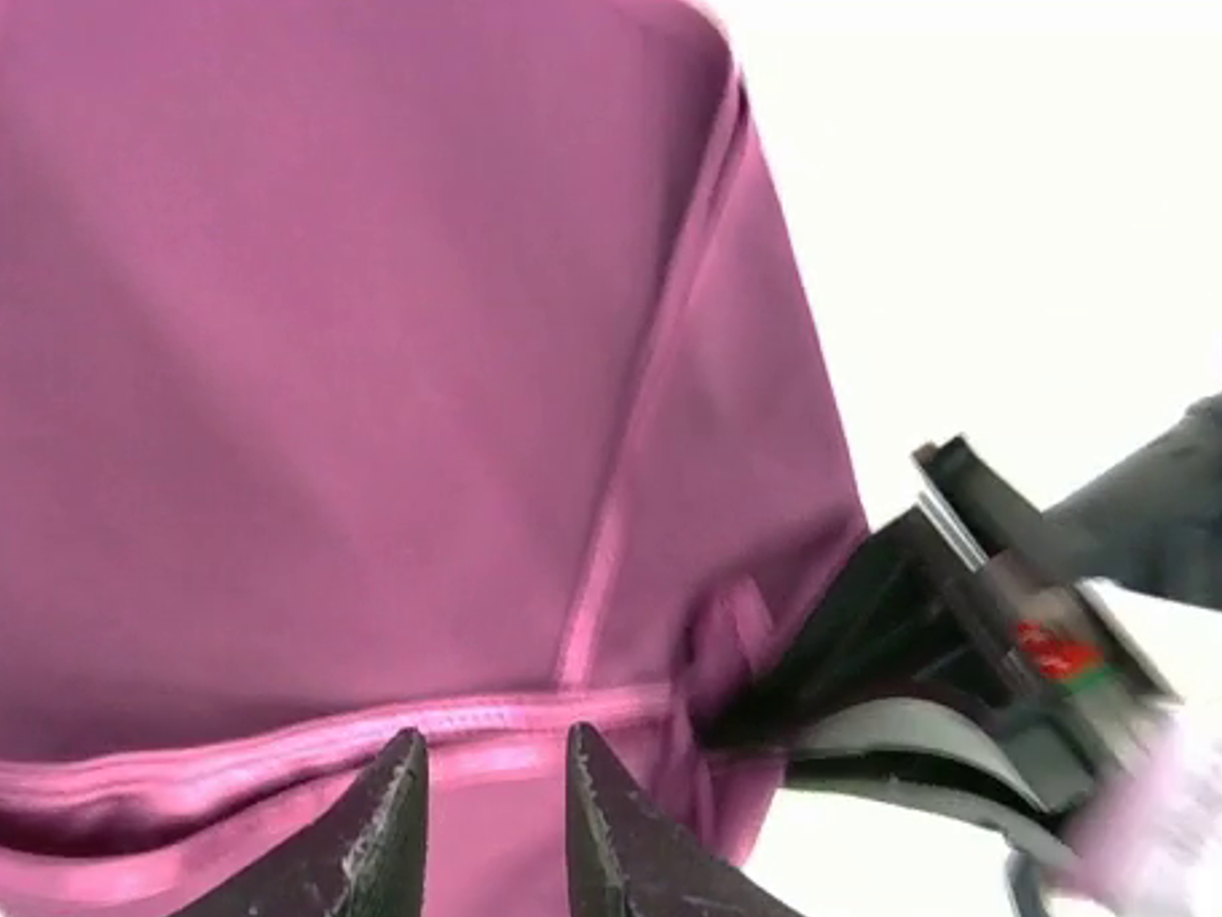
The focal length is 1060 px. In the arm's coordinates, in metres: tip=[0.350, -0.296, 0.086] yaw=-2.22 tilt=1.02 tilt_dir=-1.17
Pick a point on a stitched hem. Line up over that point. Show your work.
Stitched hem: at (242, 757)
Where the gripper would land: (244, 695)
Offset right in the picture ~ 0.000 m
Offset up in the picture ~ -0.013 m
Picture right, in the arm's axes = (cos(yaw), sin(yaw)) = (cos(-2.22), sin(-2.22)) = (-0.605, -0.797)
Picture up, in the arm's axes = (-sin(yaw), cos(yaw)) = (0.797, -0.605)
Move = offset right * picture right + offset up * picture up = 0.000 * (-0.605, -0.797) + (-0.013) * (0.797, -0.605) = (-0.010, 0.008) m
New position = tip + move = (0.350, -0.296) + (-0.010, 0.008) = (0.340, -0.288) m
Distance to move = sqrt((-0.010)**2 + 0.008**2) = 0.013 m
Lined up before moving (within 0.02 m)? 0.013 < 0.02, so yes
